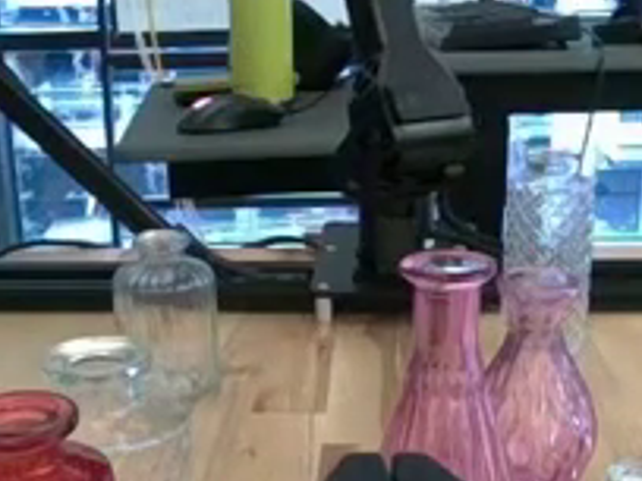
Q: Is the spot at column 335, row 290 less than 1500mm from the camera? Write 1 for yes and 0 for no.
A: 1
Q: Give me the direct distance from the spot at column 605, row 256 to the spot at column 23, row 476. (Unit: mm) Just the number.
A: 651
Q: Which is closer: the spot at column 435, row 388, the spot at column 605, row 256?
A: spot at column 435, row 388
Q: how far apart the spot at column 335, row 290 and the spot at column 196, row 39
(Unit: mm) Just the number.
A: 2660
Q: What's the as-the-crow-flies distance from the spot at column 435, row 388 to the spot at column 546, row 64? (Unit: mm) Just the number.
A: 305
Q: Which one's nearer, the spot at column 168, row 171 or the spot at column 546, row 64?
A: spot at column 546, row 64
Q: Depth to the spot at column 23, row 476, please. (Unit: mm) Just the number.
A: 271
